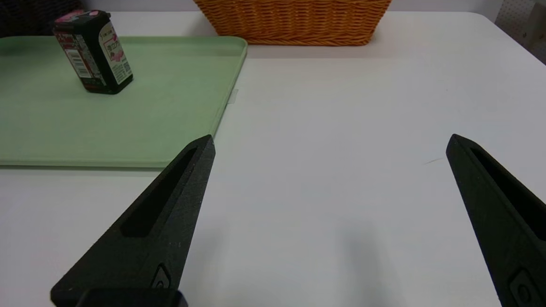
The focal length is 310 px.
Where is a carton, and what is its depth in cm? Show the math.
Position in the image: (93, 52)
Edge pixels: (70, 63), (119, 41)
Size in the image = sqrt((119 - 70)**2 + (63 - 41)**2) = 54 px
Real size ~ 5.5 cm
Depth = focal length * real size / size in the image = 310 * 5.5 / 54 = 31.6 cm
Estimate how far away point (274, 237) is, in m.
0.21
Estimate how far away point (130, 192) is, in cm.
24.3
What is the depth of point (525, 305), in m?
0.07
